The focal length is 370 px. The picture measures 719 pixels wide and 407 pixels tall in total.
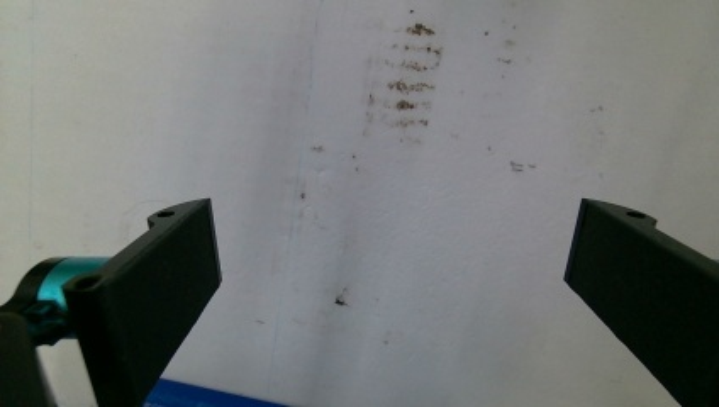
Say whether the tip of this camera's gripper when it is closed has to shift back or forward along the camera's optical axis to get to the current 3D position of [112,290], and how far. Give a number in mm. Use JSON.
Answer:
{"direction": "back", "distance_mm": 55}

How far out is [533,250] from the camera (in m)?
0.24

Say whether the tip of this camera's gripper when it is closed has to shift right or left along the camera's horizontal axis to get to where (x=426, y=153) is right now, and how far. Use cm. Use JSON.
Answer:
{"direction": "right", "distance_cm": 3.2}

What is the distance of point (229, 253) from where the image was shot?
9.70 inches

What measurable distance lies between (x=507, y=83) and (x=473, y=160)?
0.05 meters

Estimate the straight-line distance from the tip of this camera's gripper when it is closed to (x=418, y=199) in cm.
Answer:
12.6

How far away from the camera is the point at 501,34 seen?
0.22 meters

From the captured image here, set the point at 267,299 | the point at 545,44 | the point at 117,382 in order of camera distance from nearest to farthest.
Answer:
the point at 117,382
the point at 545,44
the point at 267,299

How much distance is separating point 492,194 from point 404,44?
0.11 metres

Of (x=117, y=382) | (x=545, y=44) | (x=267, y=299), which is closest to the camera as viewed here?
(x=117, y=382)

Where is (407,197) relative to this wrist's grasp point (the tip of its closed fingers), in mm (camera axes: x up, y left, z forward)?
(11, -21, 123)

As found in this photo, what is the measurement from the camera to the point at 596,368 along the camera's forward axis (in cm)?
24.9

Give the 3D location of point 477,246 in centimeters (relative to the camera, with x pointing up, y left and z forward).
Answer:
(-2.8, -7.6, 23.9)

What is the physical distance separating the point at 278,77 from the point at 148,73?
0.275 ft

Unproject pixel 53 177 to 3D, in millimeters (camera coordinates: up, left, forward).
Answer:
(18, 205, 244)

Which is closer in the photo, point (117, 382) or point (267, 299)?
point (117, 382)

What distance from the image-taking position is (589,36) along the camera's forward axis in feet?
0.71

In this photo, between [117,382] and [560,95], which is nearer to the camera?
[117,382]

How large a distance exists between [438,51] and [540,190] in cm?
10.8

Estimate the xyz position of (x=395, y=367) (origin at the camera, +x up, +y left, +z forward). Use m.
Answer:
(-0.113, -0.025, 0.254)

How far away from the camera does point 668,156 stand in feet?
0.74

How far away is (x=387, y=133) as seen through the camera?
0.757 ft

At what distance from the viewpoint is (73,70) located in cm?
23.3

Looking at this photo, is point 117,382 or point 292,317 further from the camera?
point 292,317

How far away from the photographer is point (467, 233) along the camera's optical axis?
238mm

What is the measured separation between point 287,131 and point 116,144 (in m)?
0.11

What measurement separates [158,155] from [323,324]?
15.6 cm
